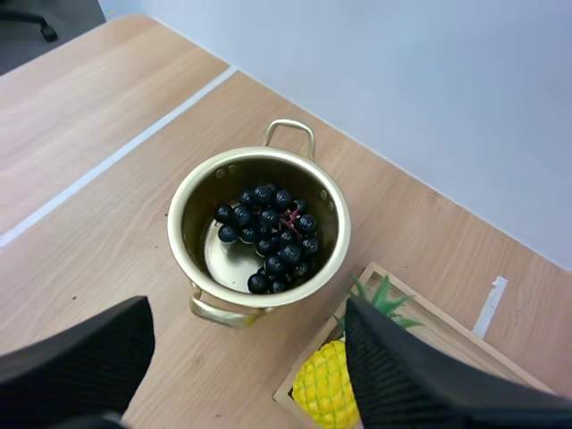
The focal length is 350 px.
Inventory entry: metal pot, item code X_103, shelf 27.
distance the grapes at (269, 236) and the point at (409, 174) approx. 21.3 cm
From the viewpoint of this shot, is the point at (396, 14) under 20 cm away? no
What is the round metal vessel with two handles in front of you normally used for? Cooking food
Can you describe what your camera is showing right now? A two-handled metal pot holding a bunch of dark toy-like grapes sits on a wooden surface, next to a wooden tray with a yellow pineapple in it, with dark gripper fingers in the foreground.
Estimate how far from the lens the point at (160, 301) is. approx. 34.4 cm
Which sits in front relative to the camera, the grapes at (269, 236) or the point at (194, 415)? the point at (194, 415)
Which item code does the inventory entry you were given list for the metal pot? The item code listed is X_103.
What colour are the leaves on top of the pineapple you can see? The leaves are green.
